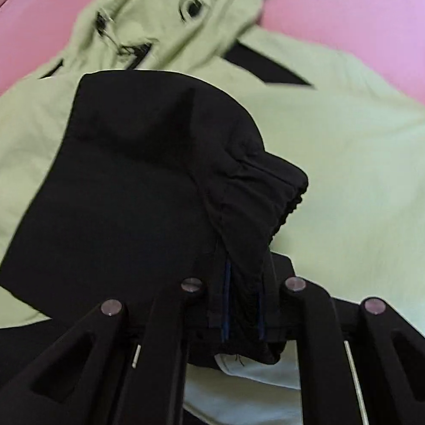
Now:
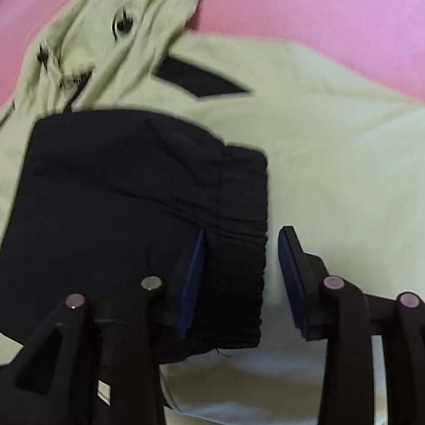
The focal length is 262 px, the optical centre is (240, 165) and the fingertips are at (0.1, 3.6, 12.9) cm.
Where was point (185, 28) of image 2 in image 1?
[253, 23]
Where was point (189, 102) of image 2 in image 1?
[256, 85]
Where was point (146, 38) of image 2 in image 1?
[217, 25]
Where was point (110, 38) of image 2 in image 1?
[175, 18]
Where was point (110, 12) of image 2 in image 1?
out of view
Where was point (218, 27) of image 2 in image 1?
[281, 27]
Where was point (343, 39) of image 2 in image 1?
[383, 56]
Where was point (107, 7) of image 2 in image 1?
out of view
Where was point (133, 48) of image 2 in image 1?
[202, 31]
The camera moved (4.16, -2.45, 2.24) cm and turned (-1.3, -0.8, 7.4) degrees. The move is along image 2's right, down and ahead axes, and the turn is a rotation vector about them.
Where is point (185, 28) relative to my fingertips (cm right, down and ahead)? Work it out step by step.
Same point in image 1: (253, 23)
Lens distortion: too large to triangulate
Depth by eye ≈ 19.0 cm
Right of the camera ≈ -4.5 cm
Down from the camera ≈ -11.2 cm
From the fingertips = (right, down, depth) − fingertips = (-4.5, -11.2, 19.0) − (0.1, 3.6, 12.9) = (-4.6, -14.8, 6.1) cm
Is that point where the fingertips would close? no
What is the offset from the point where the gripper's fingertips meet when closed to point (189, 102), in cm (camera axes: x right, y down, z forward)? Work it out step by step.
Same point in image 1: (256, 85)
Lens distortion: small
Corrected for the turn = (256, 85) rotated by (1.3, 0.8, -7.4) degrees = (249, 77)
Parallax in x = 249 − 189 = 60 px
Pixels from centre = 249 − 240 = 9 px
Depth = (focal length × move right − pixels from centre × move ahead) ÷ parallax = (262 × 4.16 − 9 × 2.24) ÷ 60 = (1089.92 − 20.16) ÷ 60 = 1069.76 ÷ 60 = 17.8 cm
Right of the camera ≈ -3.6 cm
Down from the camera ≈ -4.4 cm
From the fingertips = (right, down, depth) − fingertips = (-3.6, -4.4, 17.8) − (0.1, 3.6, 12.9) = (-3.7, -8.0, 4.9) cm
Is that point where the fingertips would close? no
